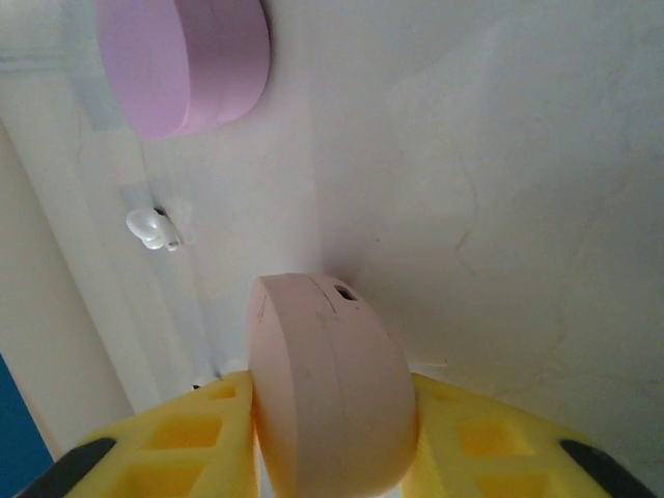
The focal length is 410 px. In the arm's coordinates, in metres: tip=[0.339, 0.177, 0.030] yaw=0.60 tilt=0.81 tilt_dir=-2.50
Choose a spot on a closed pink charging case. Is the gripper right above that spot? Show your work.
Closed pink charging case: at (327, 384)
Going straight down, the gripper lands at: (390, 354)
Error right in the image: about 0.011 m, after correcting for the viewing angle (in raw pixels, the point is left of the landing spot)
Error up in the image: about 0.022 m, after correcting for the viewing angle (in raw pixels, the point is below the landing spot)
Image right, in the arm's axes = (cos(yaw), sin(yaw)) = (cos(0.60), sin(0.60)) = (0.825, 0.565)
Image up, in the arm's axes = (-sin(yaw), cos(yaw)) = (-0.565, 0.825)
Move = error right * image right + error up * image up = 0.011 * (0.825, 0.565) + 0.022 * (-0.565, 0.825) = (-0.003, 0.024) m
New position = tip + move = (0.339, 0.177) + (-0.003, 0.024) = (0.336, 0.201) m
Length of the move = sqrt((-0.003)^2 + 0.024^2) = 0.024 m
Lined up (within 0.02 m)? 0.024 >= 0.02, so no
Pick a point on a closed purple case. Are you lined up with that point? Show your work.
Closed purple case: at (182, 62)
Going straight down, the gripper lands at: (390, 354)
Error right in the image: about -0.040 m
Error up in the image: about 0.069 m
Image right, in the arm's axes = (cos(yaw), sin(yaw)) = (cos(0.60), sin(0.60)) = (0.825, 0.565)
Image up, in the arm's axes = (-sin(yaw), cos(yaw)) = (-0.565, 0.825)
Move = error right * image right + error up * image up = -0.040 * (0.825, 0.565) + 0.069 * (-0.565, 0.825) = (-0.072, 0.034) m
New position = tip + move = (0.339, 0.177) + (-0.072, 0.034) = (0.267, 0.211) m
Length of the move = sqrt((-0.072)^2 + 0.034^2) = 0.080 m
Lined up (within 0.02 m)? 0.080 >= 0.02, so no
